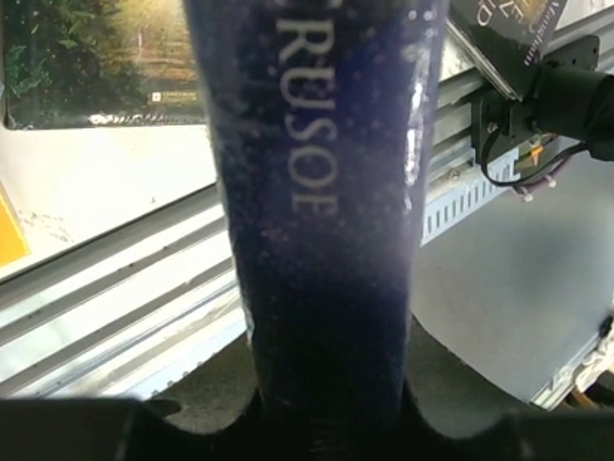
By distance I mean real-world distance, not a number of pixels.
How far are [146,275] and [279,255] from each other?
0.974 ft

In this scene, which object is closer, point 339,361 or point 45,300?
point 339,361

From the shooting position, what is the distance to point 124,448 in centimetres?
3.4

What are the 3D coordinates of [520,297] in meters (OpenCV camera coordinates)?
(0.251, 0.079, 0.672)

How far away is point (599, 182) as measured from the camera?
0.704 meters

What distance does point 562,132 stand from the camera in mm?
511

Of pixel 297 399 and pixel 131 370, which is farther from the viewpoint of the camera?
pixel 131 370

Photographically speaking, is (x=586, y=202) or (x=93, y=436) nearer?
(x=93, y=436)

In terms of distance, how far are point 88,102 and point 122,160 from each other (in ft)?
0.142

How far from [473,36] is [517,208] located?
0.769 ft

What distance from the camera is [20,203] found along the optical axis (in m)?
0.289

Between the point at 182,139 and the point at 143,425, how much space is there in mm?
309

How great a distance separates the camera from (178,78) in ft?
0.983

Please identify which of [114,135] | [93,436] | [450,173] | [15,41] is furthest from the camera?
[450,173]

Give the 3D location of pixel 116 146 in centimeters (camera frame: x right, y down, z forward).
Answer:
(-9.9, -4.4, 30.9)

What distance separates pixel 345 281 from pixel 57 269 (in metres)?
0.281

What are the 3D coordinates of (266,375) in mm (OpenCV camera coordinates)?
(-5, 19, 79)

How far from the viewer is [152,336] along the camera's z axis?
1.194 ft

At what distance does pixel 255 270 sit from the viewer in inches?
2.65

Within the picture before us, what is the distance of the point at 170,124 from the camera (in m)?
0.308

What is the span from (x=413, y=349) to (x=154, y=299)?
11.14 inches

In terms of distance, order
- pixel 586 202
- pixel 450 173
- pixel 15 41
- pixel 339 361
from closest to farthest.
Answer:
1. pixel 339 361
2. pixel 15 41
3. pixel 450 173
4. pixel 586 202

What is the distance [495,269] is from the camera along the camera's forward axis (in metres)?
0.610
